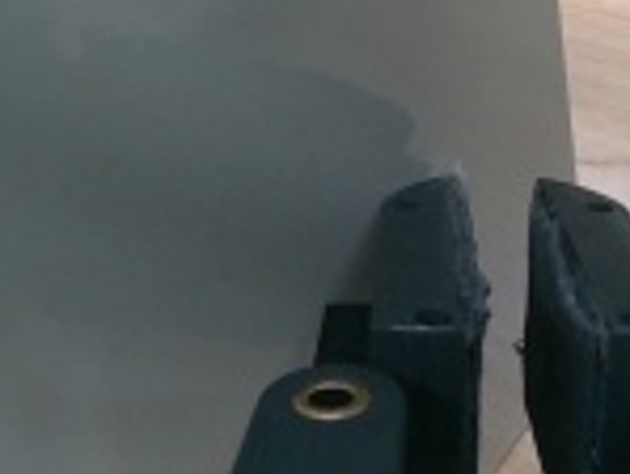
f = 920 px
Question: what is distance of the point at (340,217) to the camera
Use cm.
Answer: 11.5 centimetres

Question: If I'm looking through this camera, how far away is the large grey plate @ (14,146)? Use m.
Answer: 0.082 metres

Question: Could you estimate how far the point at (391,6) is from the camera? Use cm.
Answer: 10.4 centimetres

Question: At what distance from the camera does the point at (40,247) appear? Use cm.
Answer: 8.7 centimetres

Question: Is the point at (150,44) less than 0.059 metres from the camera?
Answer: no

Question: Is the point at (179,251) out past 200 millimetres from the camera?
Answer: no

